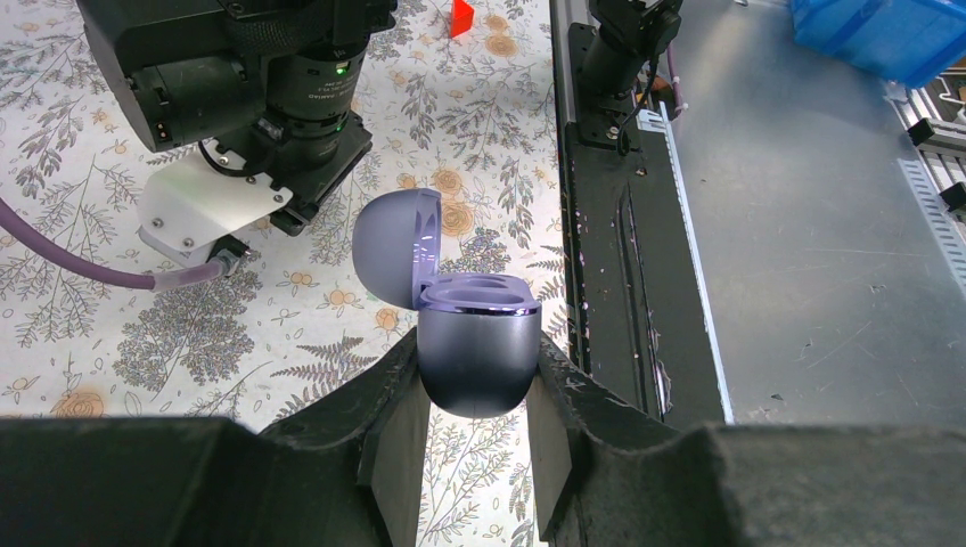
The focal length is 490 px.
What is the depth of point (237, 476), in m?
0.038
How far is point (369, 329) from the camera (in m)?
0.389
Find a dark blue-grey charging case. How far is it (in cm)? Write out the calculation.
Location: (477, 333)
Endpoints: (392, 193), (517, 405)
Size in pixels = √((517 - 392)² + (405 - 193)²) = 246 px
Real size ≈ 5.3 cm
Distance from the camera = focal length × real size / size in pixels = 490 × 5.3 / 246 = 10.6 cm
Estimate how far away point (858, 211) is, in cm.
57.4
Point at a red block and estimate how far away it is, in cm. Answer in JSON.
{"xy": [460, 23], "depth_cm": 56.4}
